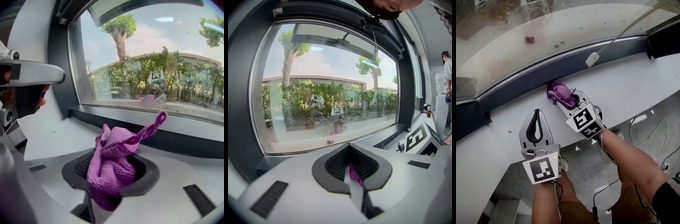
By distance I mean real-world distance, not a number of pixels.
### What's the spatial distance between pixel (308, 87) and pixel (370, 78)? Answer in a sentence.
Measured point to point, pixel (308, 87) and pixel (370, 78) are 30cm apart.

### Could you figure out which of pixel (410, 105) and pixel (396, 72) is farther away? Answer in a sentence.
Between pixel (396, 72) and pixel (410, 105), the one that lies farther from the camera is pixel (396, 72).

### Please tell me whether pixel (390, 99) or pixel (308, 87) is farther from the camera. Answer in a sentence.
When pixel (390, 99) and pixel (308, 87) are compared by camera distance, the farther is pixel (390, 99).

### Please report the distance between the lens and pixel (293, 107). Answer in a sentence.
Seen from the camera, pixel (293, 107) lies at a depth of 21cm.

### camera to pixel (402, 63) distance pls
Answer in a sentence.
The scene depth at pixel (402, 63) is 32cm.

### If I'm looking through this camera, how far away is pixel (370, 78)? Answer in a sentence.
Pixel (370, 78) sits 31cm from the camera.

